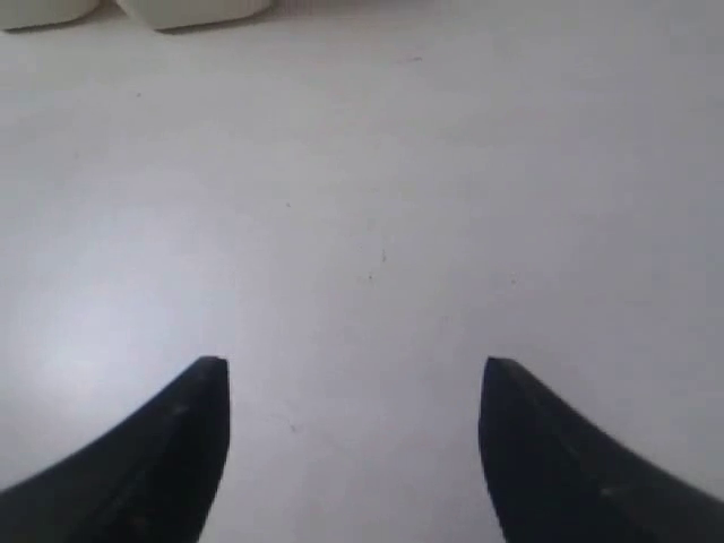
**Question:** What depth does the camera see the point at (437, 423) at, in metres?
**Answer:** Roughly 0.278 metres from the viewpoint.

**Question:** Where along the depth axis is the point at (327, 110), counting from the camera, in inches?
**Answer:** It's 15.2 inches away.

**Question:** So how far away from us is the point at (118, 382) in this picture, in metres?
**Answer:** Its depth is about 0.341 metres.

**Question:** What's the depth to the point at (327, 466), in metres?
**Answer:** Around 0.284 metres.

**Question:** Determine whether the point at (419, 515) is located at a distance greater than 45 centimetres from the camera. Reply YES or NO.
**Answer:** NO.

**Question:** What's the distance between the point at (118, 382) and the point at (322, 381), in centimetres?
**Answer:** I'd say 13.2 centimetres.

